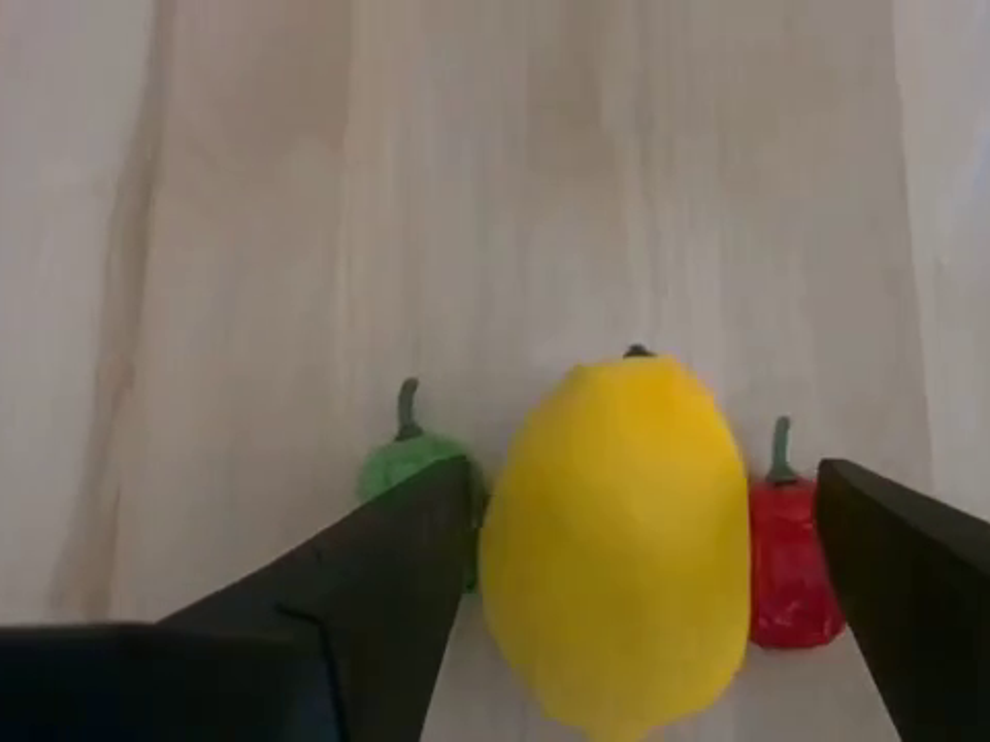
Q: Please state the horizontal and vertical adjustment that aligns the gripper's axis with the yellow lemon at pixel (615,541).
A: Left: 6 mm, then down: 1 mm
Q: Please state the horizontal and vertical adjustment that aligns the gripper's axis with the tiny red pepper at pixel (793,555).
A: Right: 28 mm, then down: 18 mm
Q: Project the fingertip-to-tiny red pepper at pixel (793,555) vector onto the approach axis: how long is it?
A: 8 mm
